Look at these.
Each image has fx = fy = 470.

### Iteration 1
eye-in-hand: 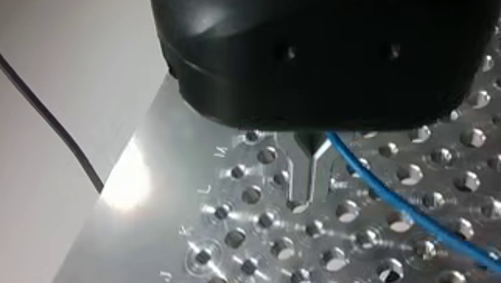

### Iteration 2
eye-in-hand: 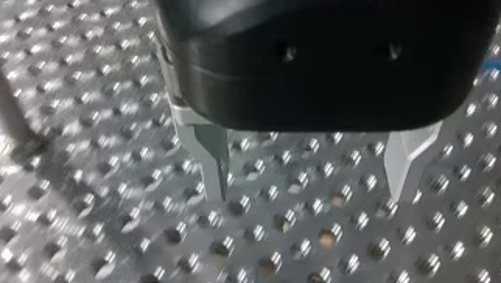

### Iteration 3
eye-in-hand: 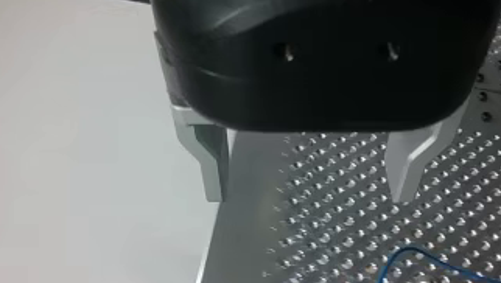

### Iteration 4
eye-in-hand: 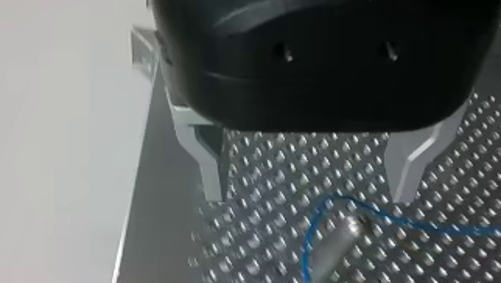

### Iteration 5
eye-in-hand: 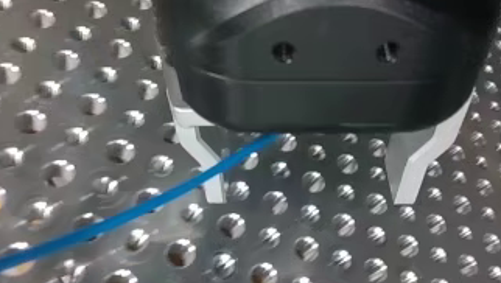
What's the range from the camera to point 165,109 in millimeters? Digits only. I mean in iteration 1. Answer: 240
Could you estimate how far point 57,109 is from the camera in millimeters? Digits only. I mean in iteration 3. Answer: 465
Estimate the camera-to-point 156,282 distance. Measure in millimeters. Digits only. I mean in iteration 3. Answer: 355
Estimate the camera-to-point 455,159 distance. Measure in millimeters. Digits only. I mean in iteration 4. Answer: 432
